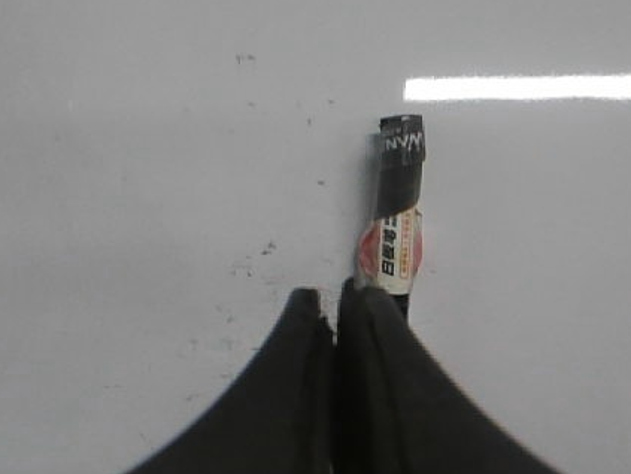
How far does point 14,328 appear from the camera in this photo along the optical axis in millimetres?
369

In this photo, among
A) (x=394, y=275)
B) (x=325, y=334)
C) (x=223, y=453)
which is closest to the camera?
(x=223, y=453)

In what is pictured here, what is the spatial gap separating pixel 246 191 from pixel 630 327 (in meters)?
0.195

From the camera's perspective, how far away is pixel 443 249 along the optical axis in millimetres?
351

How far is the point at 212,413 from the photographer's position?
0.083 meters

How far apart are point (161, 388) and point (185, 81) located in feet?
0.493

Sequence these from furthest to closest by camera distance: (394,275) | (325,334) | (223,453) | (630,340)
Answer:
(630,340), (394,275), (325,334), (223,453)

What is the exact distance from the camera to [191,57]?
340 millimetres

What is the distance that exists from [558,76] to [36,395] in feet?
0.967

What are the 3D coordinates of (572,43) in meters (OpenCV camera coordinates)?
(0.118, -0.089, 0.328)

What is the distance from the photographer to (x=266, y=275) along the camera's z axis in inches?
14.09

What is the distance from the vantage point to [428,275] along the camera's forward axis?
0.354m

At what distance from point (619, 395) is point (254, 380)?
31.4cm

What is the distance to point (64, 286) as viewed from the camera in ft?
1.194

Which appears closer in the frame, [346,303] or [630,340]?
[346,303]

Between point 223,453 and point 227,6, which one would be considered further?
point 227,6

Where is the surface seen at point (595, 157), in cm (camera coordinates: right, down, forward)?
(13.1, -3.7, 33.8)

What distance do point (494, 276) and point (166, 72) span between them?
184mm

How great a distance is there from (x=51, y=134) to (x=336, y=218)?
141 millimetres

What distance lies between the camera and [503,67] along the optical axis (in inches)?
13.08

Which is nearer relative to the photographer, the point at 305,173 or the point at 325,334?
the point at 325,334

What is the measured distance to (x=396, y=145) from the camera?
1.027ft

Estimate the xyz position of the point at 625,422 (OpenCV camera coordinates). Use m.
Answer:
(0.151, 0.090, 0.361)
